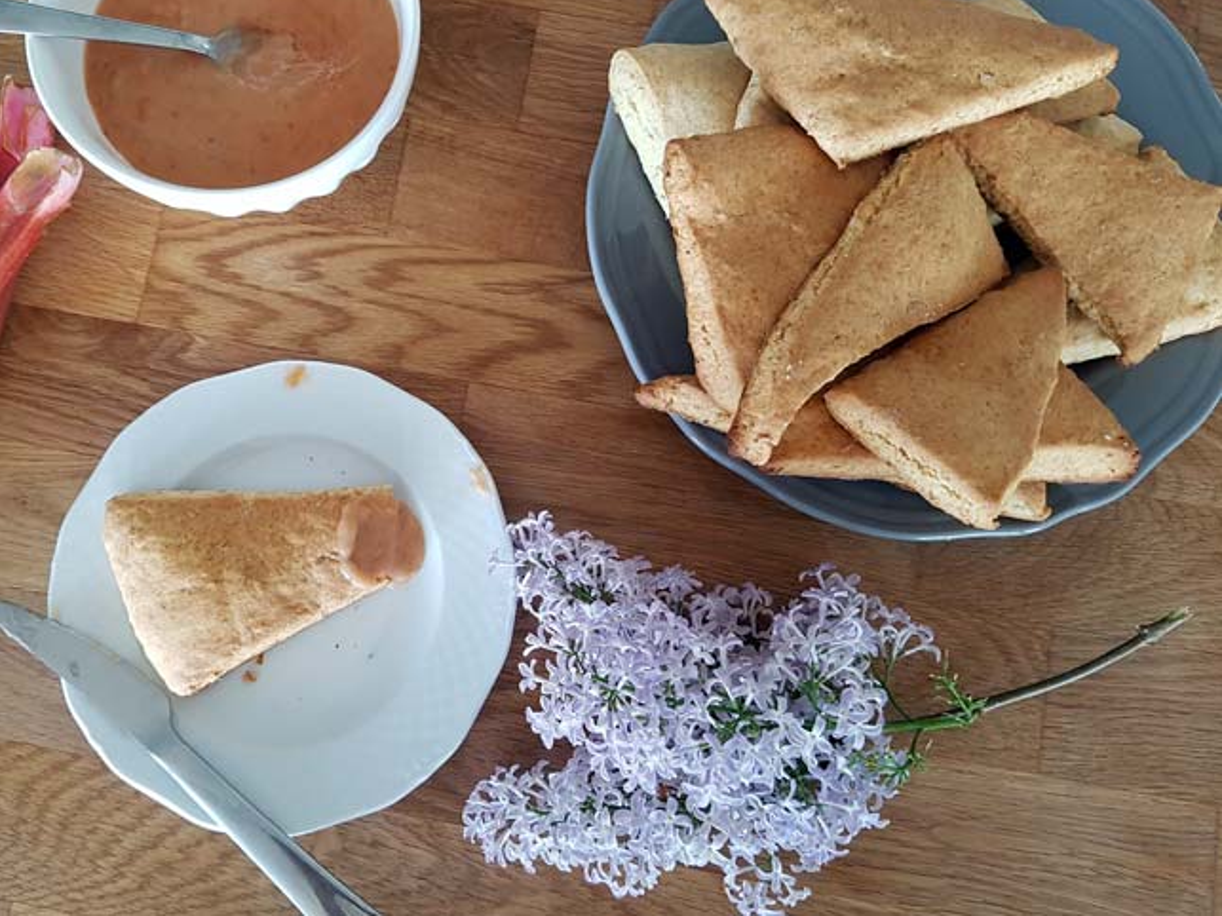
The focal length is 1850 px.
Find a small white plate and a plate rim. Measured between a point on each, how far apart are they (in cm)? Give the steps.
Small white plate: pixel (346, 662), depth ≈ 77.7 cm
Plate rim: pixel (122, 738), depth ≈ 75.7 cm
Offset across the image ≈ 9.4 cm
Depth offset = 77.7 - 75.7 = 2.0 cm
Distance = √(offset across the image² + depth offset²) = √(9.4² + 2.0²) = 9.6 cm
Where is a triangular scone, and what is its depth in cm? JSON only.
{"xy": [812, 443], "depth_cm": 71.6}
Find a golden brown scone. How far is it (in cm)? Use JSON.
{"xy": [892, 56], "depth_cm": 70.2}
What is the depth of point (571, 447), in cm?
78.8
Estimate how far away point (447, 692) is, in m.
0.763
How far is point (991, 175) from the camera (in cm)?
71.7
